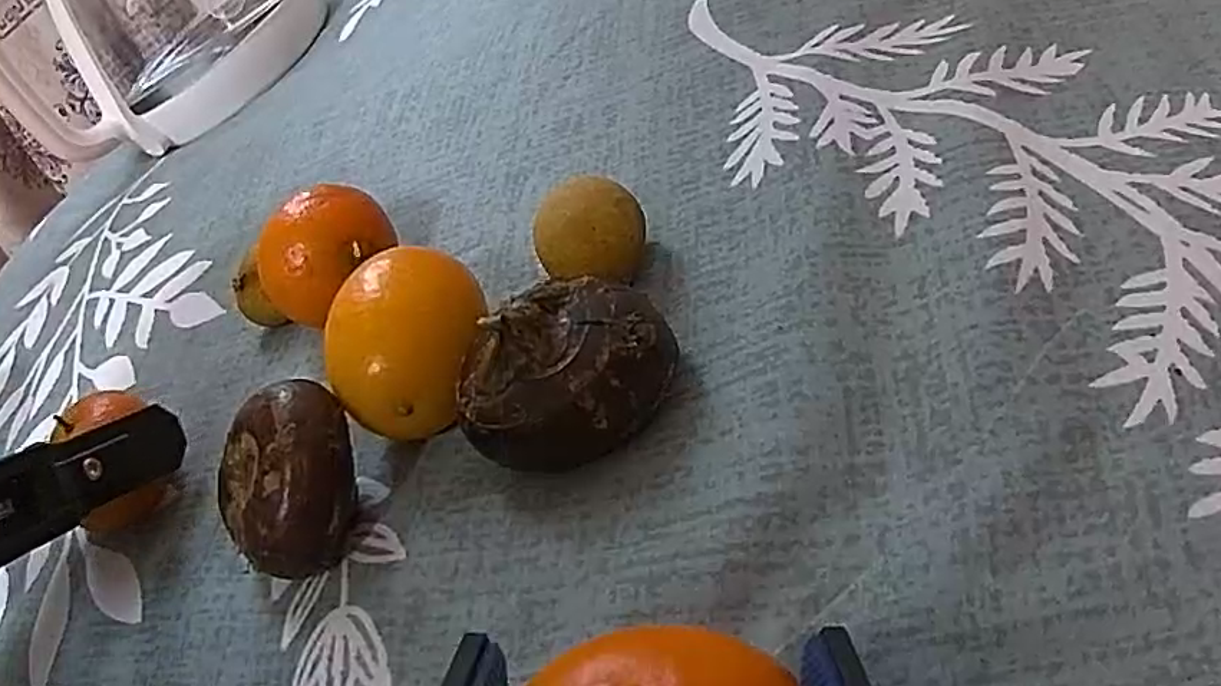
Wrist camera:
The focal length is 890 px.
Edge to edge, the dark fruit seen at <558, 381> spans 0.040 m.
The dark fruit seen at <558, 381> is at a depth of 0.157 m.
